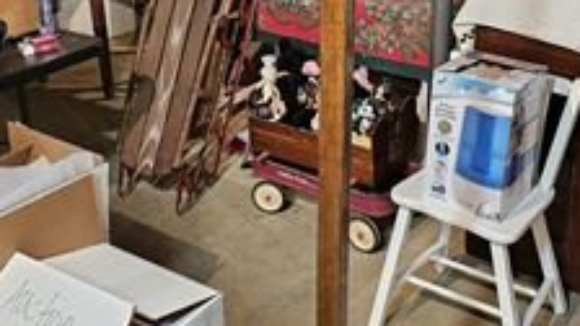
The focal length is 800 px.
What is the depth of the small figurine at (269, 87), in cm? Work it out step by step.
Endpoints: (265, 54), (270, 121)
True size: about 24.2 cm
Apparent size = sqrt((270 - 265)^2 + (121 - 54)^2) = 67 px
Distance from the camera = focal length * true size / apparent size = 800 * 24.2 / 67 = 289.0 cm
